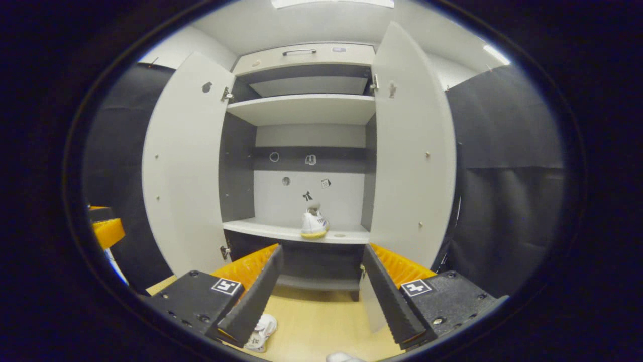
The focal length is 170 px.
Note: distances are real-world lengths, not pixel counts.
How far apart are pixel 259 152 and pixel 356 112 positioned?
0.439 metres

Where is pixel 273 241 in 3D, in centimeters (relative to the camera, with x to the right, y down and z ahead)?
(-23.4, 29.8, 68.8)

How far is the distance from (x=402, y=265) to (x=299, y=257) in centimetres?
59.4

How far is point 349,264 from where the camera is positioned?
55.9 cm

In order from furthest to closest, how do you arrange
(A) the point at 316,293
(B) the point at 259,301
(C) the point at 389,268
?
(A) the point at 316,293
(C) the point at 389,268
(B) the point at 259,301

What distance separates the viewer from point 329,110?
474 mm

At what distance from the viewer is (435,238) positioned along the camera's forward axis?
0.139m

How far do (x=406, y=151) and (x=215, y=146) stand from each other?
0.483m

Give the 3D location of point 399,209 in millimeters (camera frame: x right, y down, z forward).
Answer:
(126, 47, 246)

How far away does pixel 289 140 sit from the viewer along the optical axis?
2.116 ft

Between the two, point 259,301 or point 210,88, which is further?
point 210,88

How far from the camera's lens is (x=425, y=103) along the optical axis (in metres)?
0.153

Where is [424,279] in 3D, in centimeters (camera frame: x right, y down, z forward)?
(6.1, 6.5, 6.7)

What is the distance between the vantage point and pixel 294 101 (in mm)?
406

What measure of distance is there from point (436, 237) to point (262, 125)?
0.729 m

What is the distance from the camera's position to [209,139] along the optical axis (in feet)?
1.159

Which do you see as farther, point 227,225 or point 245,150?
point 245,150

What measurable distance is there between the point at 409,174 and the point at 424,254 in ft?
0.430

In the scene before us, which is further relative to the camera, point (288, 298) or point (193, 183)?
point (288, 298)

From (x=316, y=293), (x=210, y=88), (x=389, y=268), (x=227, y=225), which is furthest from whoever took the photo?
(x=316, y=293)

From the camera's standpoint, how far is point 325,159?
644 millimetres

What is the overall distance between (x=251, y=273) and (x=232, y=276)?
15mm

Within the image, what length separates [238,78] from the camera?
39.6 cm
